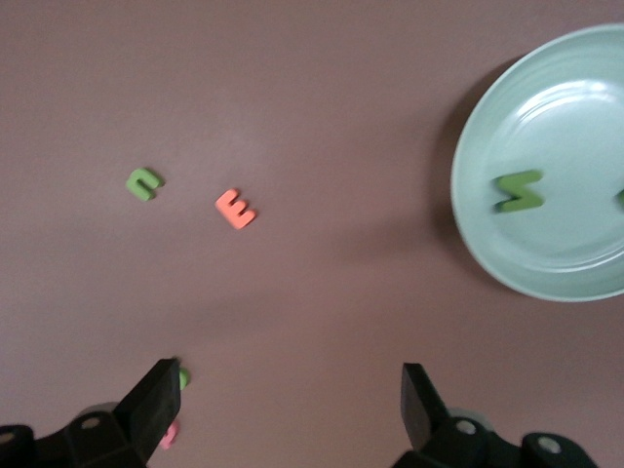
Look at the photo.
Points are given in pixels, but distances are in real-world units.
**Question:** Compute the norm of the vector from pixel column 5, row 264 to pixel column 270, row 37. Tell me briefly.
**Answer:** My estimate is 0.328 m.

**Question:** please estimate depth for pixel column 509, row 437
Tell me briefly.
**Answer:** 0.363 m from the camera.

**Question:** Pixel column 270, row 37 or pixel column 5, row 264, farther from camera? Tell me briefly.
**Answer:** Looks like pixel column 5, row 264.

